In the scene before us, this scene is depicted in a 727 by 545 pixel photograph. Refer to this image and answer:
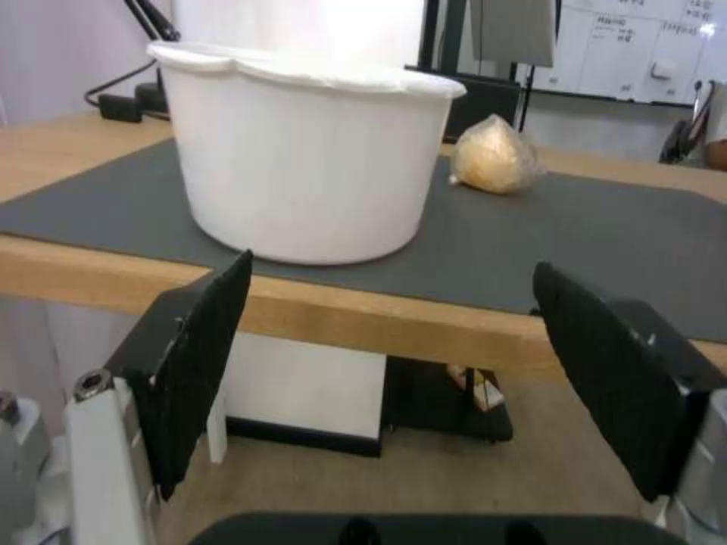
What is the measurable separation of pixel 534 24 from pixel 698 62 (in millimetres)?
1965

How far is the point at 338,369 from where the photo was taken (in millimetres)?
1105

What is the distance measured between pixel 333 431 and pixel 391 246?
0.98 m

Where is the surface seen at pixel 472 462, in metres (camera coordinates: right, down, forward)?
(0.365, 0.464, 1.206)

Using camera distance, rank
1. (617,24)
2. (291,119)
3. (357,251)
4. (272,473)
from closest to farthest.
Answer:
1. (291,119)
2. (357,251)
3. (272,473)
4. (617,24)

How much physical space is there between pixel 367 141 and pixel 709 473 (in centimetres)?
19.1

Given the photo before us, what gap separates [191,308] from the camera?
9.6cm

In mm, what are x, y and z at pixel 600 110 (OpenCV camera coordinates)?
(1899, -984, 2901)

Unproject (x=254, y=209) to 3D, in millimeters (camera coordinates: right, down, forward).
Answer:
(-70, -32, 241)

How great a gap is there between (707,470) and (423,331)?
0.17 m

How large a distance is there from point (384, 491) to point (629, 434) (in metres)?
1.11

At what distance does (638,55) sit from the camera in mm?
2647

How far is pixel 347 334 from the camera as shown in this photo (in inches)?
9.20

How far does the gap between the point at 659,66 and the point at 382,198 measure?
134.98 inches

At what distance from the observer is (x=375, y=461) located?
1.16m

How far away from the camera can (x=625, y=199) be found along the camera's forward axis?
50.2 centimetres

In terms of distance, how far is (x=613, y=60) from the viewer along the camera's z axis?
2.66m

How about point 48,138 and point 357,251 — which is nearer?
point 357,251

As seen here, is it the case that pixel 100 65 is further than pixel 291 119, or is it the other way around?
pixel 100 65

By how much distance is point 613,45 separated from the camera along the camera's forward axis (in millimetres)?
2637

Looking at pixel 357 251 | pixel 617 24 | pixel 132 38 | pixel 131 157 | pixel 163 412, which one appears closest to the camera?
pixel 163 412

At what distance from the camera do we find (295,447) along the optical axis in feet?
3.84

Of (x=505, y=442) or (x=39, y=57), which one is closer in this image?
(x=39, y=57)
